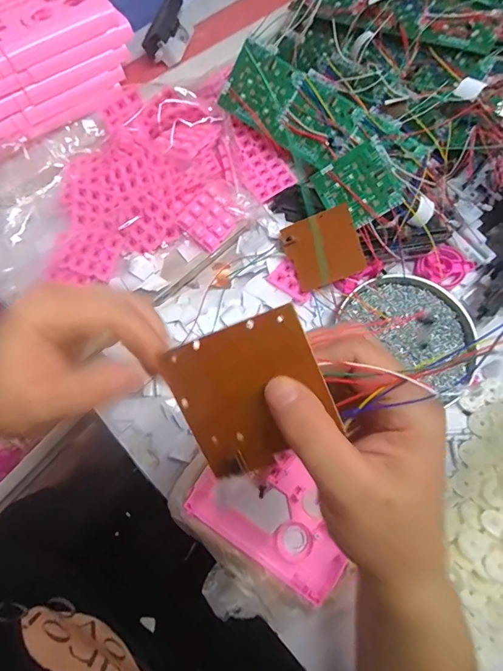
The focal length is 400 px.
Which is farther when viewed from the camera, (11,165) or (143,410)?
(11,165)

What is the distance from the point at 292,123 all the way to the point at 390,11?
0.139 metres

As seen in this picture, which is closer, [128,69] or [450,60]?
[450,60]

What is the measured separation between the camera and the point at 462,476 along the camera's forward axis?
374 mm

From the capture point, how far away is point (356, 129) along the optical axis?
0.406 m

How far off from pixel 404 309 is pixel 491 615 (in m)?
0.274

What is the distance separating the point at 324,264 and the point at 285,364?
0.827 feet

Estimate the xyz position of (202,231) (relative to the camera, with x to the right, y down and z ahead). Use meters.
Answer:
(-0.051, -0.108, 0.416)

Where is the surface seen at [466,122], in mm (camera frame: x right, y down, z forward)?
(209, -206, 388)

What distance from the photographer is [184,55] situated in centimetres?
47.9

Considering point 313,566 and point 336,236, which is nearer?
point 313,566

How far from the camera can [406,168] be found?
1.321 feet

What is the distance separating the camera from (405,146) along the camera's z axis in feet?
1.292

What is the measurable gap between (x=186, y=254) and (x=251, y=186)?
4.12 inches

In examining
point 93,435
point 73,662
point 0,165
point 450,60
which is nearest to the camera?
point 73,662

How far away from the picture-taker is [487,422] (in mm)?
381

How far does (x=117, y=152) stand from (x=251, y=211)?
15.0 cm

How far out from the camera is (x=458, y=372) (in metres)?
0.387

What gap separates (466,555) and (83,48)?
60.6cm

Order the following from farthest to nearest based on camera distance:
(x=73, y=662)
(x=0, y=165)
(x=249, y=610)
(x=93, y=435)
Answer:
(x=93, y=435) > (x=0, y=165) > (x=249, y=610) > (x=73, y=662)

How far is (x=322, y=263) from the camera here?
411 mm

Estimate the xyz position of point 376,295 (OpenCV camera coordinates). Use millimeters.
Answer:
(128, -41, 410)

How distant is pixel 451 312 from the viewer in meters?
0.404
